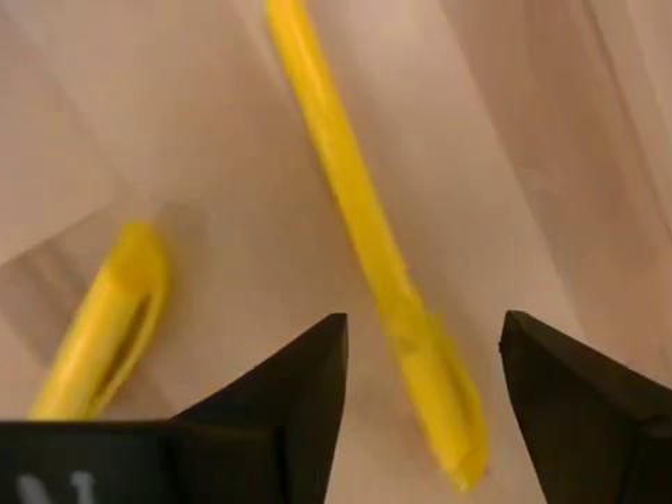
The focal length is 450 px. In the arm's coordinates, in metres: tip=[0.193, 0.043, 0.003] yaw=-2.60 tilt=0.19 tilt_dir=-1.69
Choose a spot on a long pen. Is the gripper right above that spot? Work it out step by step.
Long pen: pixel (368, 252)
Where the gripper would land: (423, 318)
Offset right in the image ≈ -0.014 m
Offset up in the image ≈ 0.017 m
Image right, in the arm's axes = (cos(yaw), sin(yaw)) = (cos(-2.60), sin(-2.60)) = (-0.857, -0.516)
Image up, in the arm's axes = (-sin(yaw), cos(yaw)) = (0.516, -0.857)
Move = offset right × image right + offset up × image up = -0.014 × (-0.857, -0.516) + 0.017 × (0.516, -0.857) = (0.021, -0.007) m
Target = tip + move = (0.193, 0.043) + (0.021, -0.007) = (0.214, 0.036) m
Distance to move = √(0.021² + (-0.007)²) = 0.022 m
Lined up (within 0.02 m)? 0.022 ≥ 0.02, so no
